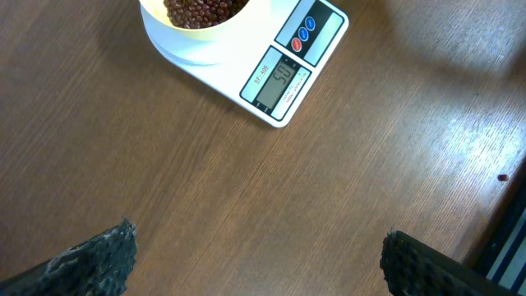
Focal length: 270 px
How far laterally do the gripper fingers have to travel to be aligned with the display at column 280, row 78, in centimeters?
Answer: Right 1.9 centimeters.
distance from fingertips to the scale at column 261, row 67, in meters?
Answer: Approximately 0.234 meters.
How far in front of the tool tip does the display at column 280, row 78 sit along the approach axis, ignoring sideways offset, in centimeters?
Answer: Approximately 22.9 centimeters.
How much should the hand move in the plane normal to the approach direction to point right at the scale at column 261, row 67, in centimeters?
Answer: Left 0.2 centimeters, then up 2.4 centimeters.
